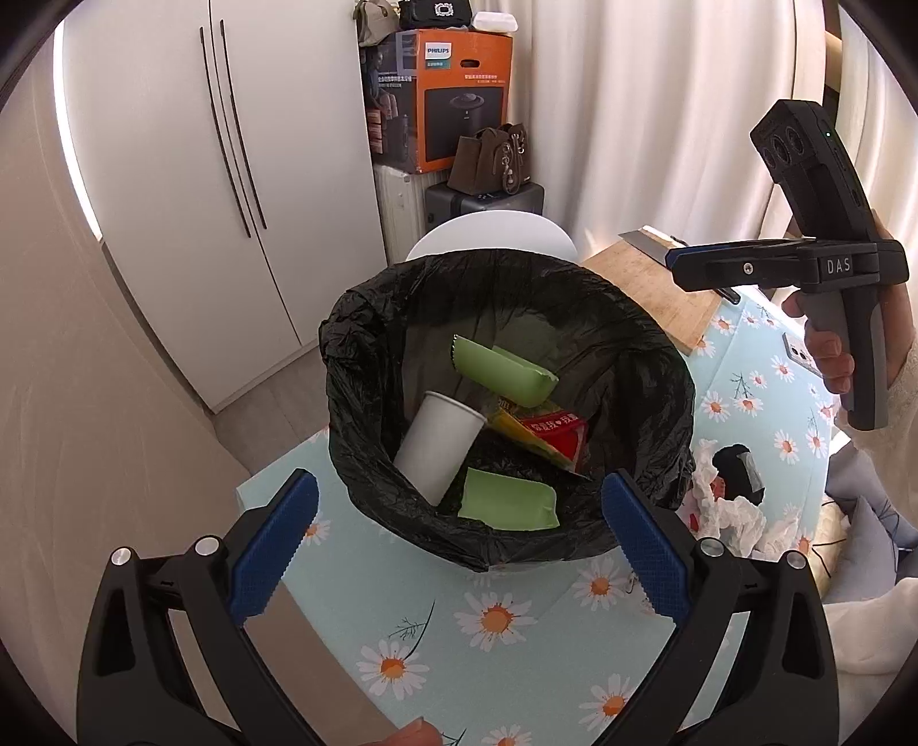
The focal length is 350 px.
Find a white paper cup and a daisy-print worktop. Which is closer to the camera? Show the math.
White paper cup: at (439, 445), depth: about 29.5 cm
Daisy-print worktop: at (494, 643), depth: about 24.4 cm
Compare the depths: 24.4 < 29.5
Closer to the camera: daisy-print worktop
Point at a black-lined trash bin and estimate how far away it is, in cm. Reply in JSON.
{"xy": [368, 322], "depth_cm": 24.3}
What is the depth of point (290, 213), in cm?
105.3
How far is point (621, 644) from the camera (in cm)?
23.1
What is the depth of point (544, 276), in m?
0.292
